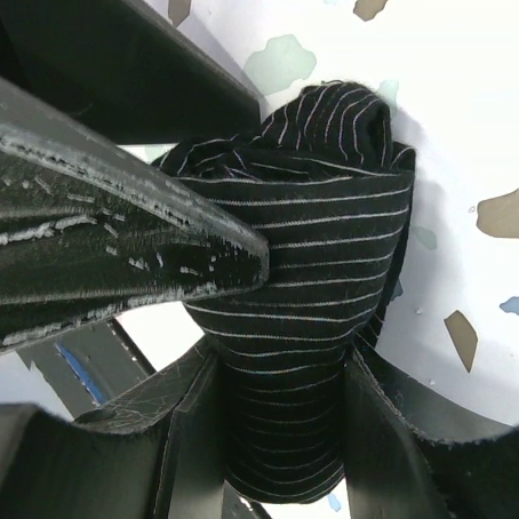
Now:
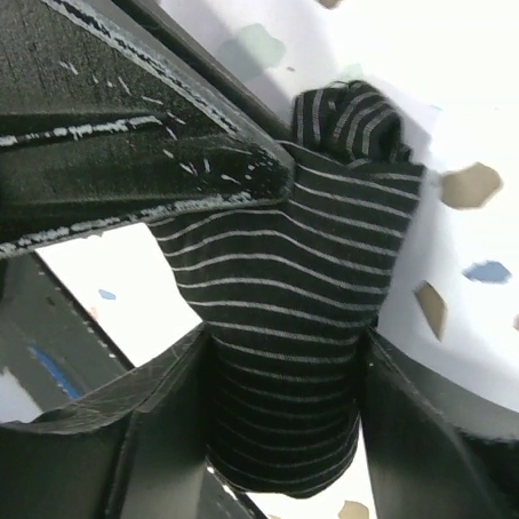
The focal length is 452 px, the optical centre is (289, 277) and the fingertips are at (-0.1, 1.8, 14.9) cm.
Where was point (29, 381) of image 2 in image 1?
[54, 377]
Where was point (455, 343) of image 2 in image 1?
[486, 375]
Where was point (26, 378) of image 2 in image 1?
[52, 375]
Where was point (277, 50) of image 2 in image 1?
[307, 62]
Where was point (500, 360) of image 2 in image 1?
out of view
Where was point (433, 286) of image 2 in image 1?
[466, 316]
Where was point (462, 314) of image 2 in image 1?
[495, 347]
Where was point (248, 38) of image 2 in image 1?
[279, 49]
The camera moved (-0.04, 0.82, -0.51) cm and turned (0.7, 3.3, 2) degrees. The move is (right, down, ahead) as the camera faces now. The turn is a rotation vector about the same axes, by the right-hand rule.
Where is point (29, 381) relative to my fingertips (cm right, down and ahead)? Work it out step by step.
Match in image 1: (54, 377)
Lens distortion: small
Without the rotation = (54, 377) rotated by (-0.7, -3.3, -2) degrees = (23, 395)
Shift in y = 395 − 381 = 14 px
Pixels from centre = 395 − 277 = 118 px
Depth = (focal length × move down − pixels from centre × move ahead) ÷ shift = (452 × 0.82 − 118 × (-0.51)) ÷ 14 = (370.64 − (-60.18)) ÷ 14 = 430.82 ÷ 14 = 30.8 cm
Right of the camera ≈ -18.0 cm
Down from the camera ≈ 7.1 cm
Offset = (right, down, depth) − fingertips = (-18.0, 7.1, 30.8) − (-0.1, 1.8, 14.9) = (-17.9, 5.3, 15.9) cm
Is that point where the fingertips would close? no
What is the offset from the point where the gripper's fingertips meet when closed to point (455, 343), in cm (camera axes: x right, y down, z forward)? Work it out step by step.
Match in image 1: (486, 375)
Lens distortion: small
Without the rotation = (486, 375) rotated by (-0.7, -3.3, -2) degrees = (460, 372)
Shift in y = 372 − 343 = 29 px
Pixels from centre = 372 − 277 = 95 px
Depth = (focal length × move down − pixels from centre × move ahead) ÷ shift = (452 × 0.82 − 95 × (-0.51)) ÷ 29 = (370.64 − (-48.45)) ÷ 29 = 419.09 ÷ 29 = 14.5 cm
Right of the camera = (x − centre x) × depth ÷ focal length = (455 − 289) × 14.5 ÷ 452 = 5.3 cm
Down from the camera = (y − centre y) × depth ÷ focal length = (343 − 277) × 14.5 ÷ 452 = 2.1 cm
Offset = (right, down, depth) − fingertips = (5.3, 2.1, 14.5) − (-0.1, 1.8, 14.9) = (5.4, 0.3, -0.4) cm
Is that point where the fingertips would close? no
